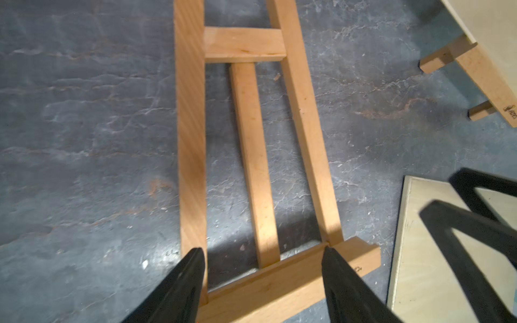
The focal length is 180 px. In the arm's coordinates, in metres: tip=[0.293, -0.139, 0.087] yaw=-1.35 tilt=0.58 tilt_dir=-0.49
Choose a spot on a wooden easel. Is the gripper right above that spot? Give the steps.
Wooden easel: at (270, 295)
Spot straight below the gripper: (229, 212)
Gap right in the image ≈ 0.022 m
Gap up in the image ≈ -0.051 m
Image right, in the arm's axes = (cos(yaw), sin(yaw)) = (cos(-1.35), sin(-1.35)) = (0.219, -0.976)
Image up, in the arm's axes = (-sin(yaw), cos(yaw)) = (0.976, 0.219)
Move = gap right · image right + gap up · image up = 0.022 · (0.219, -0.976) + (-0.051) · (0.976, 0.219) = (-0.045, -0.033) m
New position = tip + move = (0.293, -0.139) + (-0.045, -0.033) = (0.248, -0.172) m
Distance to move = √((-0.045)² + (-0.033)²) = 0.056 m
Lined up (within 0.02 m)? 0.056 ≥ 0.02, so no
